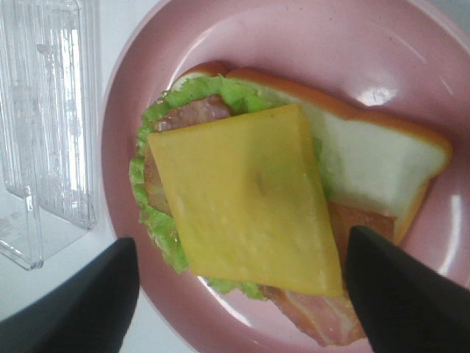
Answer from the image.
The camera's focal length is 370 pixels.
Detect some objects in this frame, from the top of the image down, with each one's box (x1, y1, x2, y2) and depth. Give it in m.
1. pink plate: [102, 0, 470, 353]; 0.139 m
2. clear plastic container: [0, 0, 98, 269]; 0.266 m
3. white bread slice: [171, 61, 230, 90]; 0.176 m
4. white bread slice: [226, 68, 452, 243]; 0.139 m
5. green lettuce leaf: [129, 76, 286, 299]; 0.160 m
6. bacon slice: [144, 95, 231, 215]; 0.168 m
7. yellow cheese slice: [148, 104, 342, 296]; 0.162 m
8. bacon slice: [328, 201, 395, 273]; 0.147 m
9. bacon slice: [261, 286, 365, 346]; 0.166 m

